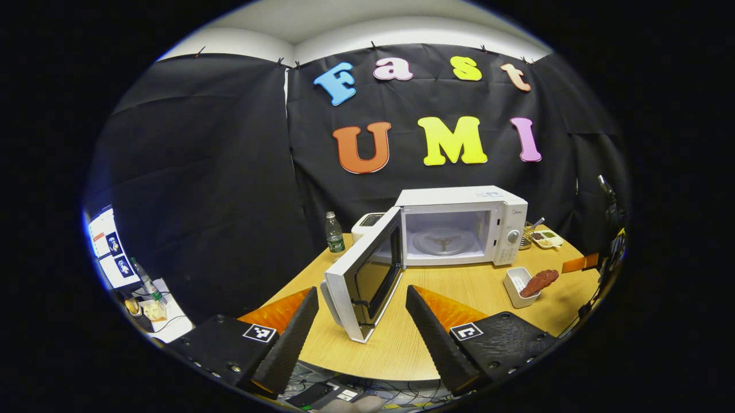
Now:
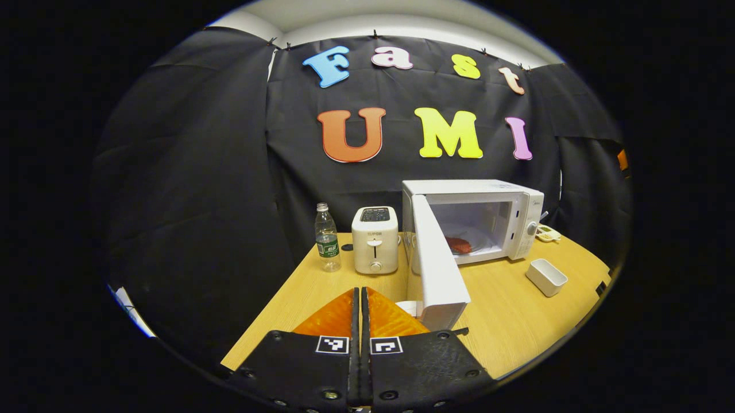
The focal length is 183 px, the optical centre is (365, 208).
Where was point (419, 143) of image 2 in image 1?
[423, 152]
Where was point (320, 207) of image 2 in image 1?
[329, 215]
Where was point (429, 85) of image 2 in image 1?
[430, 94]
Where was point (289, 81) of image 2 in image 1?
[304, 100]
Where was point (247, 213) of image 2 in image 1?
[279, 216]
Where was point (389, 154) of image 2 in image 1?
[397, 164]
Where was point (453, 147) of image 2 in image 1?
[456, 153]
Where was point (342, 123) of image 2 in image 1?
[354, 138]
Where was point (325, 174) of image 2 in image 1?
[342, 183]
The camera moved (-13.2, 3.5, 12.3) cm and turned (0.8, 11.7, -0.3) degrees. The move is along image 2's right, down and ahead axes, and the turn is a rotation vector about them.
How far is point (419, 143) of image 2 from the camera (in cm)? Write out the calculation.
Same point in image 1: (423, 152)
Lens distortion: too large to triangulate
Estimated depth ≈ 76.5 cm
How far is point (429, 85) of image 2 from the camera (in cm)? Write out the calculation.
Same point in image 1: (430, 94)
Lens distortion: too large to triangulate
Estimated depth ≈ 69.1 cm
